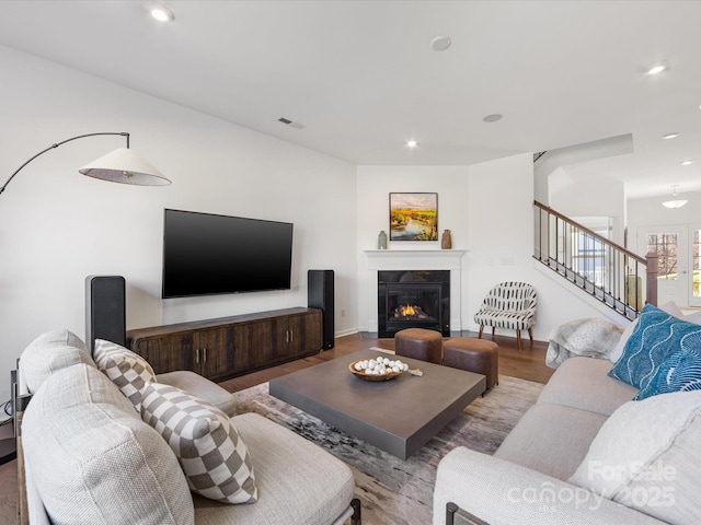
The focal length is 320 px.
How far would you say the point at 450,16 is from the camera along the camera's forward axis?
211 centimetres

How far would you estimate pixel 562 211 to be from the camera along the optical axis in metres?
7.04

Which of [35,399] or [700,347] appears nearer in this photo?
[35,399]

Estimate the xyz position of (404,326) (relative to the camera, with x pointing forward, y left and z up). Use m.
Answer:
(5.19, -0.87, -1.03)

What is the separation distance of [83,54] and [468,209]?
5.04m

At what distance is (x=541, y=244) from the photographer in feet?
17.1

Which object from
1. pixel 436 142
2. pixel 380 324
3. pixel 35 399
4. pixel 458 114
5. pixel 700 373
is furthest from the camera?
pixel 380 324

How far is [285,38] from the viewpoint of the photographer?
7.64 feet

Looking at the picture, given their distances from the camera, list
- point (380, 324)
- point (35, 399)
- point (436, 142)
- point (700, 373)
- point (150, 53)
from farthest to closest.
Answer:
point (380, 324) > point (436, 142) > point (150, 53) > point (700, 373) > point (35, 399)

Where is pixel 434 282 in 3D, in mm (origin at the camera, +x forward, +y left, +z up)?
(5305, -1377, -333)

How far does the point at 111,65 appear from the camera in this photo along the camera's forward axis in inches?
105

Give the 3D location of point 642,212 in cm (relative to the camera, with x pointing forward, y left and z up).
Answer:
(843, -762, 130)

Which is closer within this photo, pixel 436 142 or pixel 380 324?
pixel 436 142

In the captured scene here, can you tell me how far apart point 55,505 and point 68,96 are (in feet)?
10.8

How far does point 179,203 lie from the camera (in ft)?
11.1

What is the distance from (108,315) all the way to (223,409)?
141 cm

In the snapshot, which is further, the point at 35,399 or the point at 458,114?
the point at 458,114

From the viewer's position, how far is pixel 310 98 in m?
3.21

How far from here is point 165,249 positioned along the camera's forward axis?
3068mm

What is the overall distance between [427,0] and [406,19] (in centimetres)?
18

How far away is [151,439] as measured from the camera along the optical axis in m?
0.74

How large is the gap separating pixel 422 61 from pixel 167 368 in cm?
335

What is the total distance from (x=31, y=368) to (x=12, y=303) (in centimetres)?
181
